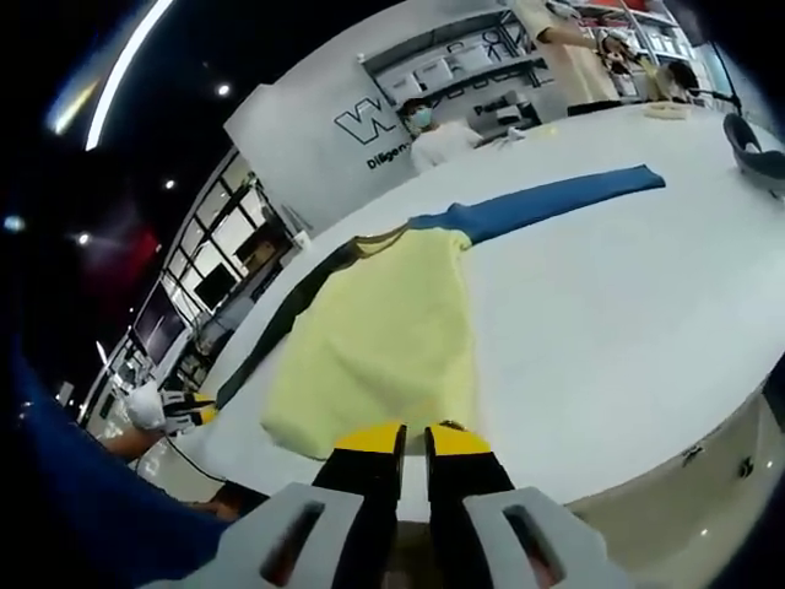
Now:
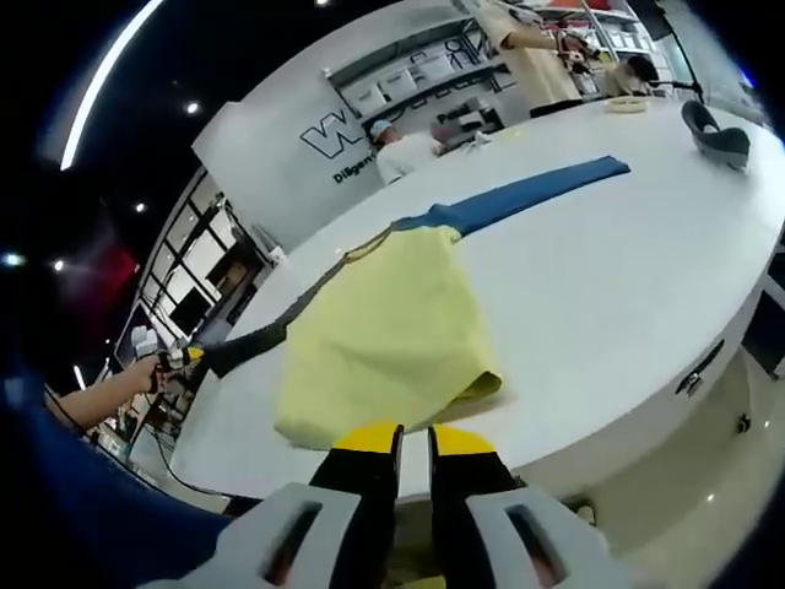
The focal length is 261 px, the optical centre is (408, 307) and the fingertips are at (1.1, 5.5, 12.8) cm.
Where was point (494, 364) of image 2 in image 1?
[467, 404]
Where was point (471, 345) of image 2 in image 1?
[449, 380]
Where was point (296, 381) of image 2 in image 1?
[290, 378]
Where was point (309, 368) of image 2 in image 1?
[305, 368]
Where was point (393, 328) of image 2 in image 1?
[385, 339]
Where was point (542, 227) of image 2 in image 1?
[561, 243]
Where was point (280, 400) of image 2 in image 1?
[272, 397]
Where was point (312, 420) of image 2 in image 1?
[299, 423]
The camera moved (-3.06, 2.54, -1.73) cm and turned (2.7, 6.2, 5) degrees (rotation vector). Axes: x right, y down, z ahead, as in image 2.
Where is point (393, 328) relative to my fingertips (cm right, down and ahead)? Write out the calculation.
Match in image 1: (385, 339)
Lens distortion: small
Without the rotation = (385, 339) rotated by (-2.7, -6.2, -5) degrees = (359, 355)
Disparity in x = 359 - 393 = -34 px
Pixels from centre = 359 - 408 = -49 px
Depth = (focal length * move right - pixels from centre * move ahead) / disparity = (261 * (-3.06) - (-49) * (-1.73)) / (-34) = (-798.66 - 84.77) / (-34) = -883.43 / (-34) = 26.0 cm
Right of the camera = (x - centre x) * depth / focal length = (393 - 408) * 26.0 / 261 = -1.5 cm
Down from the camera = (y - centre y) * depth / focal length = (328 - 307) * 26.0 / 261 = 2.1 cm
Offset = (right, down, depth) - fingertips = (-1.5, 2.1, 26.0) - (1.1, 5.5, 12.8) = (-2.6, -3.4, 13.2) cm
If I closed now, would that point be between the fingertips? no
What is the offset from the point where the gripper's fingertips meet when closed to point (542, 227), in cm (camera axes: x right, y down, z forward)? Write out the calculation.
Match in image 1: (561, 243)
Lens distortion: large, but it mostly cancels out here
Without the rotation = (561, 243) rotated by (-2.7, -6.2, -5) degrees = (519, 248)
Disparity in x = 519 - 542 = -23 px
Pixels from centre = 519 - 408 = 111 px
Depth = (focal length * move right - pixels from centre * move ahead) / disparity = (261 * (-3.06) - 111 * (-1.73)) / (-23) = (-798.66 - (-192.03)) / (-23) = -606.63 / (-23) = 26.4 cm
Right of the camera ≈ 15.6 cm
Down from the camera ≈ -9.3 cm
Offset = (right, down, depth) - fingertips = (15.6, -9.3, 26.4) - (1.1, 5.5, 12.8) = (14.5, -14.8, 13.6) cm
If I closed now, would that point be between the fingertips? no
